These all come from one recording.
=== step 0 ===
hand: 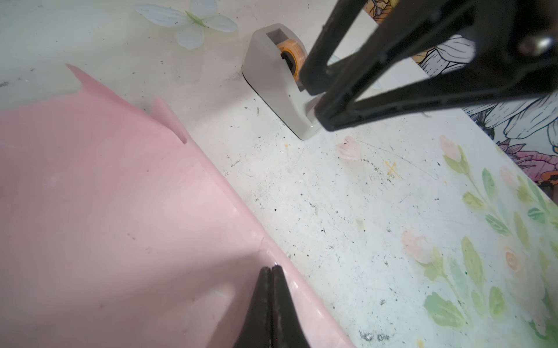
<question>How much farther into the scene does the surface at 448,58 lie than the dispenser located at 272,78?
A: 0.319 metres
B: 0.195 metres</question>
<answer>B: 0.195 metres</answer>
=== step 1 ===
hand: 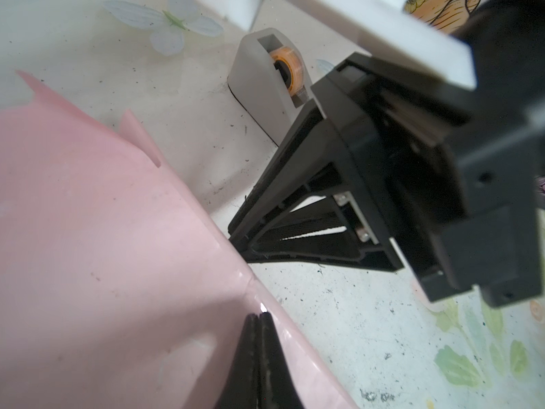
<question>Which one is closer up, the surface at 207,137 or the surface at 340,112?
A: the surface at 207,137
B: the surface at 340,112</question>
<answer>B: the surface at 340,112</answer>
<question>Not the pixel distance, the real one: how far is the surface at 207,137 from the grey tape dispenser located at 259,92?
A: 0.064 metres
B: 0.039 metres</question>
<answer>A: 0.064 metres</answer>
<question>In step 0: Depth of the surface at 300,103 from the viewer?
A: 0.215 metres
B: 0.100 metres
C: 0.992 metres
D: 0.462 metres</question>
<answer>A: 0.215 metres</answer>
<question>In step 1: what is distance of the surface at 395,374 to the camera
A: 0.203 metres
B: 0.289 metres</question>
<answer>A: 0.203 metres</answer>
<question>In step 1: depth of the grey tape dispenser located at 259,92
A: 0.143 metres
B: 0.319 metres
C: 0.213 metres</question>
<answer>C: 0.213 metres</answer>
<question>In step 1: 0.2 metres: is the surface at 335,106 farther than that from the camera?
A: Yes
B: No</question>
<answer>B: No</answer>
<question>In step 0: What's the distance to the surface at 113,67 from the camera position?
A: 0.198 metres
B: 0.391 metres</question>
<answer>A: 0.198 metres</answer>
